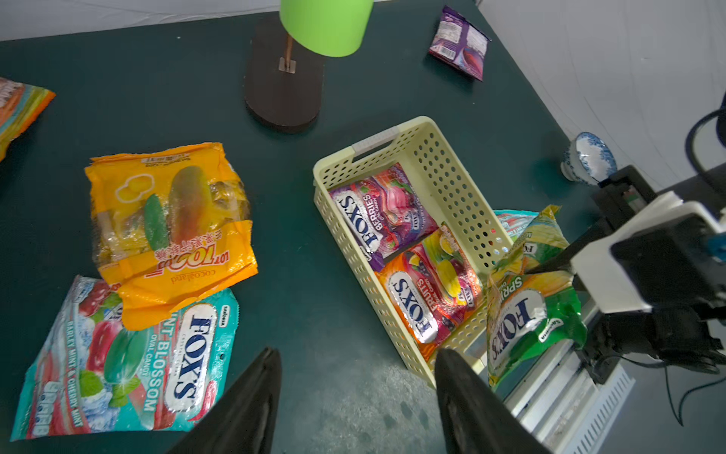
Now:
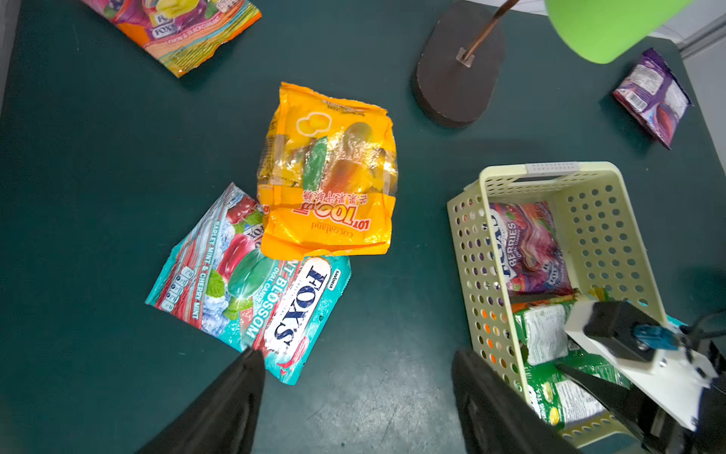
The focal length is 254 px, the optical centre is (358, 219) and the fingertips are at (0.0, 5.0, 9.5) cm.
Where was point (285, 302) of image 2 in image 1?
[175, 361]
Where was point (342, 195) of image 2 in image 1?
[197, 239]
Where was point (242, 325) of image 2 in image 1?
[136, 405]
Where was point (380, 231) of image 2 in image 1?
[241, 256]
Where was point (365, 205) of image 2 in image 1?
[221, 239]
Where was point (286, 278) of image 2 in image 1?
[168, 339]
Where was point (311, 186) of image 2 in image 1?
[161, 244]
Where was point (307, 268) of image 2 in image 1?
[187, 320]
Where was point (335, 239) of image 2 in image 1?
[200, 283]
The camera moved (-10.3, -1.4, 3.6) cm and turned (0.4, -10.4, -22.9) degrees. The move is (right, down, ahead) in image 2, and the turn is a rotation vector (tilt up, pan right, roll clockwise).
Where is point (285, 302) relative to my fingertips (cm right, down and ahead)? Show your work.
Same point in image 1: (175, 361)
Lens distortion: small
With the camera's turn undone = (175, 361) rotated by (-0.4, 10.4, 22.9) degrees = (202, 282)
Parallax in x = 202 - 285 = -83 px
Pixels from centre = 202 - 358 = -156 px
Depth = (focal length * move right - pixels from centre * move ahead) / parallax = (254 * (-10.3) - (-156) * 3.6) / (-83) = (-2616.2 - (-561.6)) / (-83) = -2054.6 / (-83) = 24.8 cm
Right of the camera ≈ -7.1 cm
Down from the camera ≈ 7.5 cm
From the fingertips = (right, down, depth) - fingertips = (-7.1, 7.5, 24.8) - (0.0, 5.0, 9.5) = (-7.1, 2.5, 15.3) cm
Between the fingers? no
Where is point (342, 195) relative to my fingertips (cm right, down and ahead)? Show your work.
Same point in image 1: (197, 239)
Lens distortion: small
With the camera's turn undone = (197, 239) rotated by (-0.4, 10.4, 22.9) degrees = (259, 189)
Parallax in x = 259 - 342 = -83 px
Pixels from centre = 259 - 358 = -99 px
Depth = (focal length * move right - pixels from centre * move ahead) / parallax = (254 * (-10.3) - (-99) * 3.6) / (-83) = (-2616.2 - (-356.4)) / (-83) = -2259.8 / (-83) = 27.2 cm
Right of the camera = (x - centre x) * depth / focal length = (342 - 358) * 27.2 / 254 = -1.7 cm
Down from the camera = (y - centre y) * depth / focal length = (195 - 219) * 27.2 / 254 = -2.6 cm
From the fingertips = (right, down, depth) - fingertips = (-1.7, -2.6, 27.2) - (0.0, 5.0, 9.5) = (-1.7, -7.6, 17.7) cm
Between the fingers? no
